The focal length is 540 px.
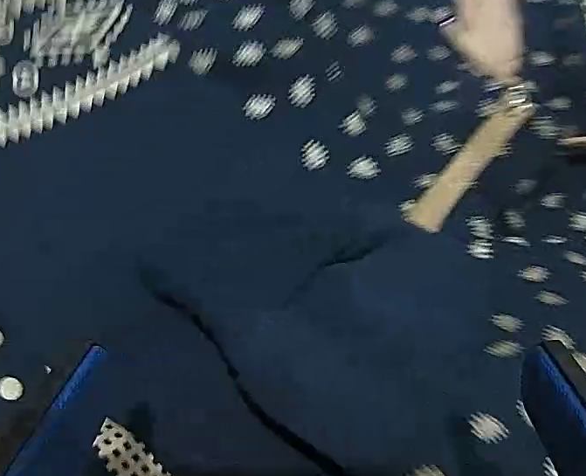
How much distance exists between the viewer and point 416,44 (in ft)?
0.915

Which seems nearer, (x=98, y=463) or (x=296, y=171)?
(x=98, y=463)

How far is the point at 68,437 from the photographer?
3.54 inches

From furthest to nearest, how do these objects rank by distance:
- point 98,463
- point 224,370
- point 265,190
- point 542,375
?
1. point 265,190
2. point 224,370
3. point 98,463
4. point 542,375

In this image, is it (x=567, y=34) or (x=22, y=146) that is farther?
(x=567, y=34)

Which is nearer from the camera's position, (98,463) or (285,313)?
(98,463)

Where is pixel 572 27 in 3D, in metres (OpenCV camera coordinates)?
(0.163, -0.121, 0.267)

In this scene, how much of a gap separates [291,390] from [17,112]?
155 millimetres

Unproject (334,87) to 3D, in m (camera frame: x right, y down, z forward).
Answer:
(0.020, -0.071, 0.248)

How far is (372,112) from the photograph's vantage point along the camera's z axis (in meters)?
0.255

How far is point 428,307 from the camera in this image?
19.7cm

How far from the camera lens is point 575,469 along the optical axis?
8.2 centimetres

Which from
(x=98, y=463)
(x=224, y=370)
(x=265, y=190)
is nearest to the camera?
(x=98, y=463)

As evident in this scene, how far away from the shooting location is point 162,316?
0.185 m

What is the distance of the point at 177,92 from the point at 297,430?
151mm

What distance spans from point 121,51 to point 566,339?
0.220 m

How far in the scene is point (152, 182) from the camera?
20.9 cm

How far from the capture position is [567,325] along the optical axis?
18.9cm

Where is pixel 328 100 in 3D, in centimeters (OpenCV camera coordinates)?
(1.7, -6.5, 24.7)

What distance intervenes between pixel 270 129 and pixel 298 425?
0.133 m

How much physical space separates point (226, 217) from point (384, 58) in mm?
125

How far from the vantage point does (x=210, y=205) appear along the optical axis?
212 millimetres

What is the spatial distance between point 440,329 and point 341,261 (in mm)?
47
